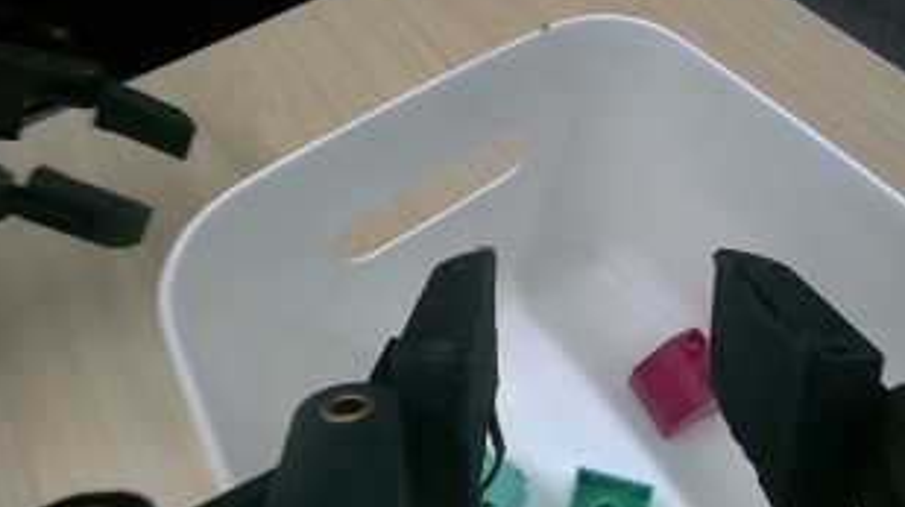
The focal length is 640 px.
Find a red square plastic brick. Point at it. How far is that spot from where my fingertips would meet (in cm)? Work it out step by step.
Where the fingertips would meet: pixel (600, 294), depth ≈ 11.2 cm
Red square plastic brick: pixel (669, 382), depth ≈ 27.4 cm
Ahead = object depth − fingertip depth = 27.4 − 11.2 = 16.2 cm
Right of the fingertips ≈ 4.3 cm
Down from the fingertips ≈ 4.7 cm
Distance = √(ahead² + right² + down²) = √(16.2² + 4.3² + 4.7²) = 17.4 cm
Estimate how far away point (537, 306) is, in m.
0.32
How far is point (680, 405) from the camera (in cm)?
27.0
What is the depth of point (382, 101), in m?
0.41
